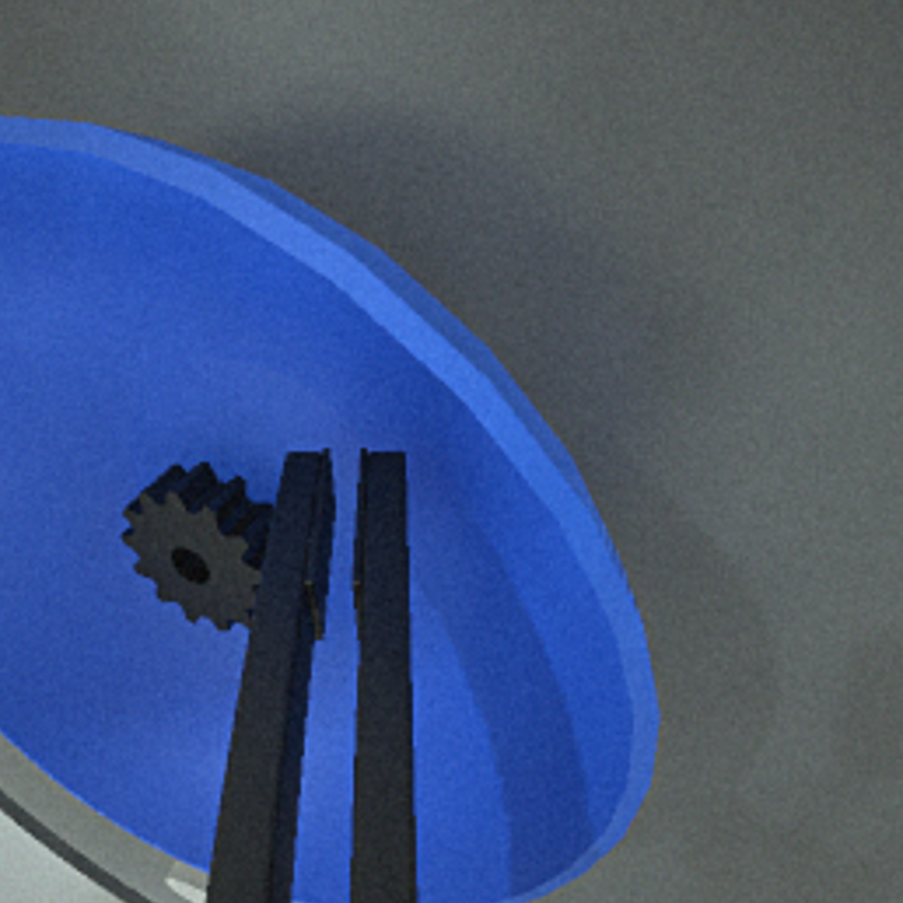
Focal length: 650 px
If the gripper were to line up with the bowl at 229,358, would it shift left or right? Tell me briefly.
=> Left, I think.
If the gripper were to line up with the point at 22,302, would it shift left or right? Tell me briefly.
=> Left, I think.
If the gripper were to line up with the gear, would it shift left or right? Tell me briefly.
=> Left, I think.
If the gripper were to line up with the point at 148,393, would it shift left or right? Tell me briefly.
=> Left, I think.
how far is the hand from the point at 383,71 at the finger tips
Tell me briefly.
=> About 72 mm.
